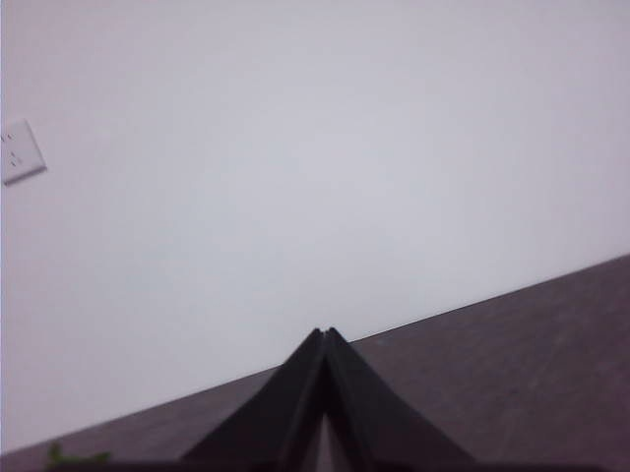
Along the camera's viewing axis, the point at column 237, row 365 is 790 millimetres out.
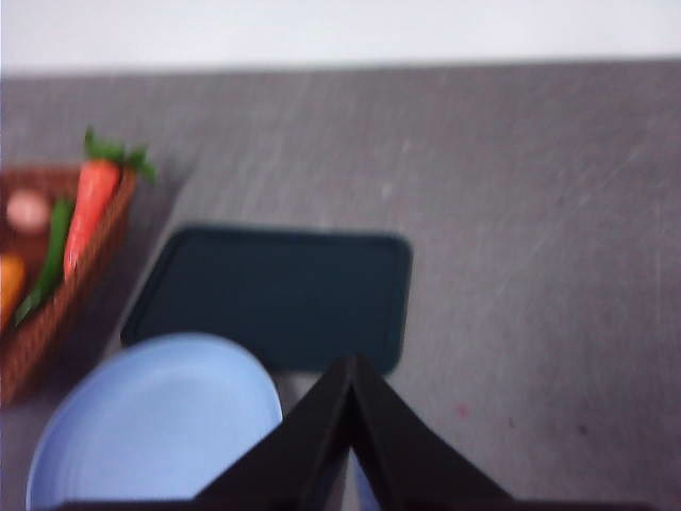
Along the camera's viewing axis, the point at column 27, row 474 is 399 millimetres out.
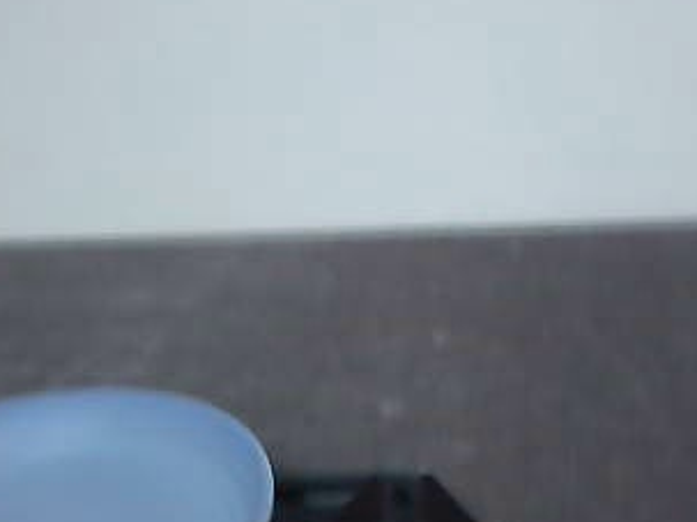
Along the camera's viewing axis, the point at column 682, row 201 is 723 millimetres out.
